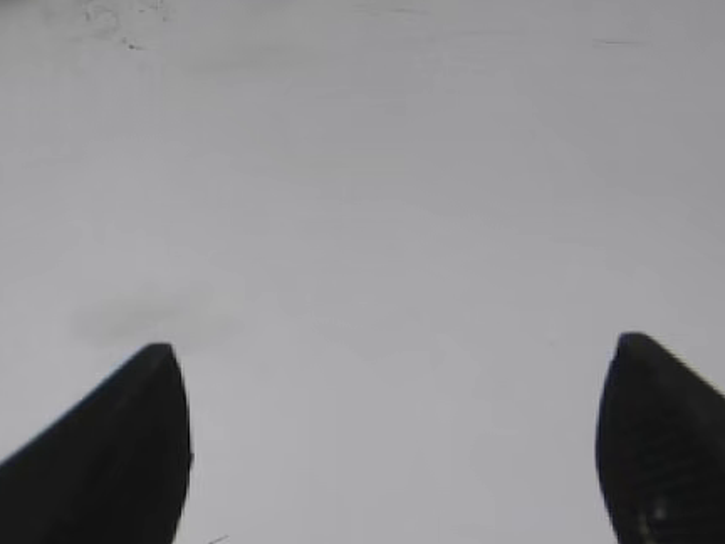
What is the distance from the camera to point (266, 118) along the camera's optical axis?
403mm

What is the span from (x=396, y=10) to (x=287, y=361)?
212 mm

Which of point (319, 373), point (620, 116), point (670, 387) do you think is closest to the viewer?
point (670, 387)

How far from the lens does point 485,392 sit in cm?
33.3

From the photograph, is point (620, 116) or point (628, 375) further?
point (620, 116)

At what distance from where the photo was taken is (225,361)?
0.339m

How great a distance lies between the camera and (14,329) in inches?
13.61

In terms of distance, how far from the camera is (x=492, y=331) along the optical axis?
34.7 centimetres

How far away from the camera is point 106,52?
1.388 feet

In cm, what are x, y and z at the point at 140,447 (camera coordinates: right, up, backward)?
(-2.6, -2.1, -10.2)

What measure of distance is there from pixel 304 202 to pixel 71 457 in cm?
29.3

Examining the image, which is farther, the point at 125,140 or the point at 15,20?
the point at 15,20

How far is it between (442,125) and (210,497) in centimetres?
20.4

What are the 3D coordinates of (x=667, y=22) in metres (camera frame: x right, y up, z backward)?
(0.168, 0.137, -0.441)

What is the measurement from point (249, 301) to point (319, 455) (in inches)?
2.90

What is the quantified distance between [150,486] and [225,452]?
22.1cm

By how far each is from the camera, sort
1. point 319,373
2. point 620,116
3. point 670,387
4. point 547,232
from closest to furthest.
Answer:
point 670,387 < point 319,373 < point 547,232 < point 620,116

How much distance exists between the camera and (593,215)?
0.376 m

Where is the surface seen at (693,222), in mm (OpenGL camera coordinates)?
(154, 23, -375)

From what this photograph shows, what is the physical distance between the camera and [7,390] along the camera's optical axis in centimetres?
33.3

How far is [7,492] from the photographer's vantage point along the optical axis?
0.274ft

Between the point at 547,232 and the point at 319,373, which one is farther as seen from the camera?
the point at 547,232

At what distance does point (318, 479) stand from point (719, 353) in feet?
0.572
